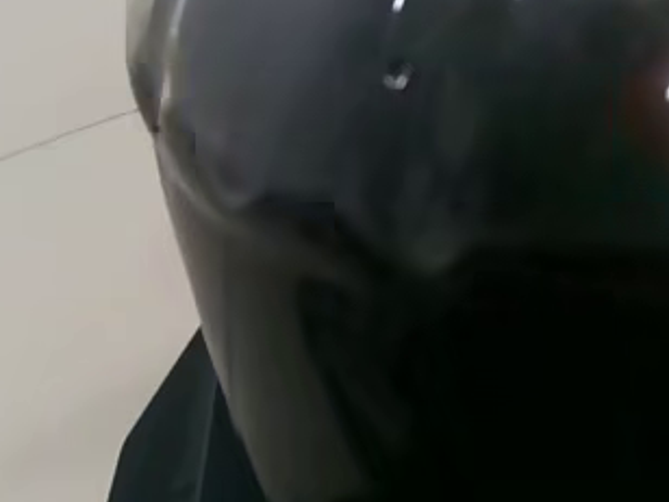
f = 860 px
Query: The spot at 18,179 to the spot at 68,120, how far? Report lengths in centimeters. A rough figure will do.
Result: Around 3 cm.
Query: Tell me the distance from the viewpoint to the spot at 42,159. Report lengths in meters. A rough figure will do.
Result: Maybe 0.26 m.
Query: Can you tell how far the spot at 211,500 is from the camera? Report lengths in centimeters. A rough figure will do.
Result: Roughly 6 cm from the viewpoint.
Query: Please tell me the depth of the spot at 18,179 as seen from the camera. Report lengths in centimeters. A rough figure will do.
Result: 25 cm.
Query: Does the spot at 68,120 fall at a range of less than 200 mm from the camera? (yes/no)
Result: No.
